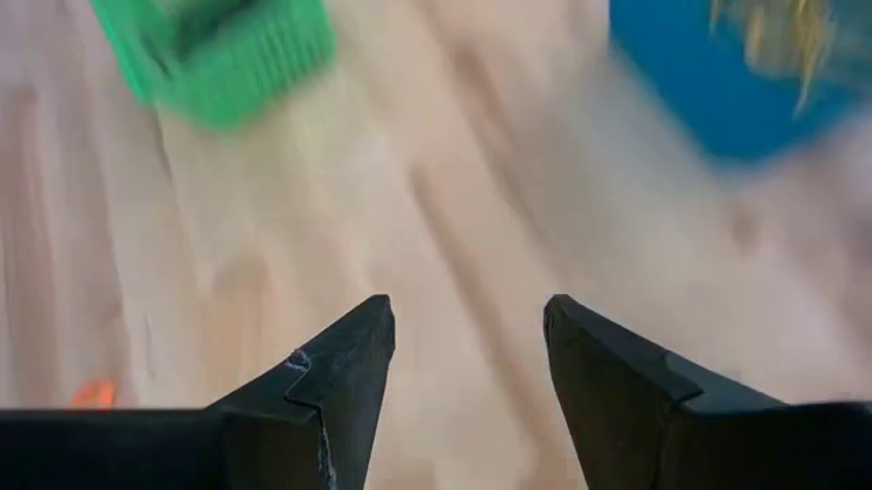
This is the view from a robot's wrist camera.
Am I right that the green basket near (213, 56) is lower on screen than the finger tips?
No.
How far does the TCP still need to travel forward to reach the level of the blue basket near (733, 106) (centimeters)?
About 7.3 cm.
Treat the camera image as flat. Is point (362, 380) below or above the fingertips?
Below.
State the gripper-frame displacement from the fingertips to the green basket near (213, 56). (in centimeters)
12.0 cm left; 6.4 cm up; 14.0 cm forward.
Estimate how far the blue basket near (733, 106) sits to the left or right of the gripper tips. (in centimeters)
9.9 cm right.
